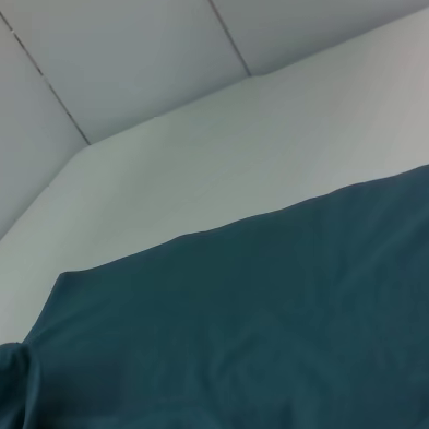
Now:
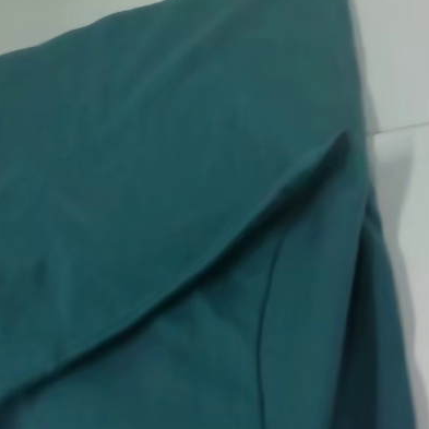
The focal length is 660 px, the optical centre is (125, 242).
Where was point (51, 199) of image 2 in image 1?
[294, 349]
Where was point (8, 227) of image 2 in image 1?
[256, 371]
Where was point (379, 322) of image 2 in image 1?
out of view
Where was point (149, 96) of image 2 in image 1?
[383, 262]
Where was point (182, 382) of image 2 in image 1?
out of view
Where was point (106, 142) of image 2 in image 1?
[343, 301]
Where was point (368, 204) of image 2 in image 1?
out of view
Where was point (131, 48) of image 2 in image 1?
[366, 217]
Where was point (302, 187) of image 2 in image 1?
out of view
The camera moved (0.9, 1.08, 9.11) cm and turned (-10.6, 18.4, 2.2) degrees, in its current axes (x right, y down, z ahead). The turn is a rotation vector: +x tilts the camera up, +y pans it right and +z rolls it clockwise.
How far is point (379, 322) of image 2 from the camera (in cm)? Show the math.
Match in image 1: out of view, so can't triangulate
Estimated depth ~ 26.0 cm
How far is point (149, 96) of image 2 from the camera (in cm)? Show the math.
Match in image 1: (383, 262)
Lens distortion: small
Corrected for the turn = (383, 262) rotated by (10.6, -18.4, -2.2) degrees = (158, 135)
Parallax in y = 135 - 96 = 39 px
Pixels from centre = 135 - 242 = -107 px
Depth = (focal length * move down - pixels from centre * move ahead) / parallax = (660 * 1.08 - (-107) * 9.11) / 39 = (712.8 - (-974.77)) / 39 = 1687.57 / 39 = 43.3 cm
